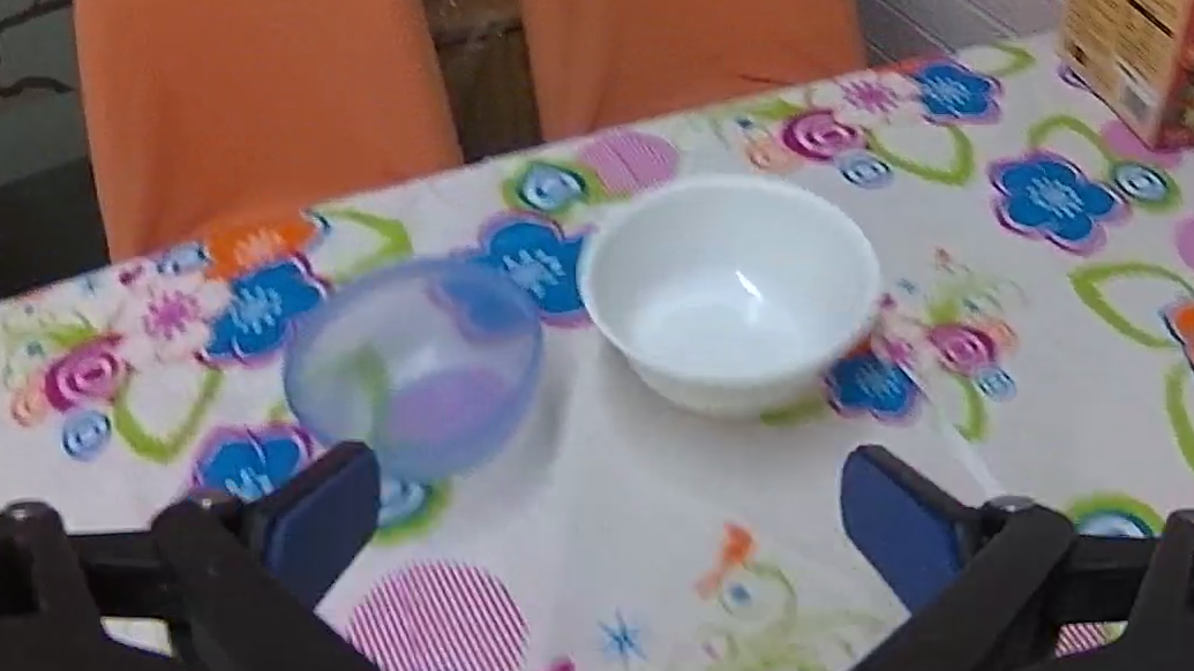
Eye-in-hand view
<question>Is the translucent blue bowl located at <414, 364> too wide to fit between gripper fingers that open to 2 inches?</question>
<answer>yep</answer>
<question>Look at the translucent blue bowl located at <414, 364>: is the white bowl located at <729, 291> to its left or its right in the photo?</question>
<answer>right</answer>
